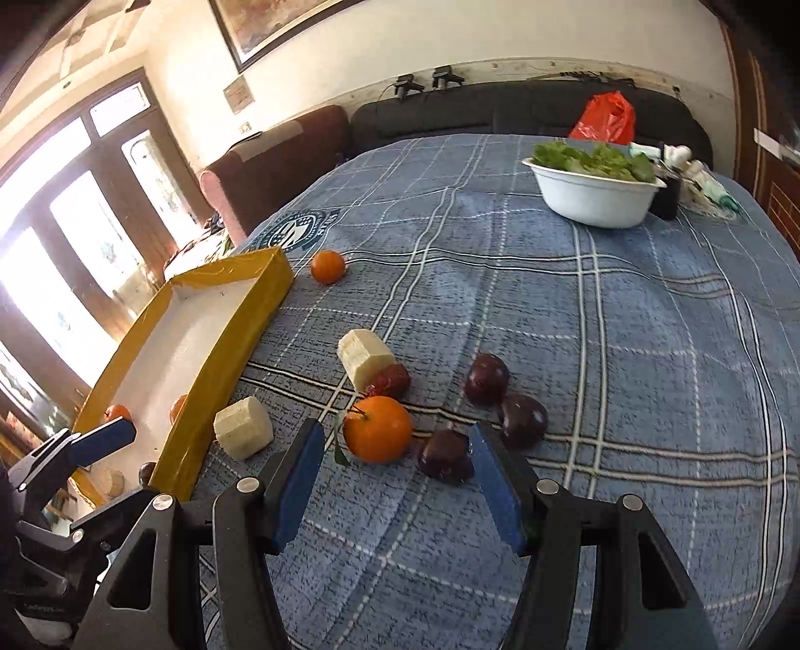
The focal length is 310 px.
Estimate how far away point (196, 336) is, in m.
0.307
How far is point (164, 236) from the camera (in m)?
2.313
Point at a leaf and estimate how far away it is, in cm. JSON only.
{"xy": [340, 454], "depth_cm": 17.2}
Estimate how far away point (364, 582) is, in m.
0.118
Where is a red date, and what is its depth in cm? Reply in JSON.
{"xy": [390, 381], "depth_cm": 17.9}
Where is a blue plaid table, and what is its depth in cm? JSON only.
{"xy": [625, 375], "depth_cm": 14.8}
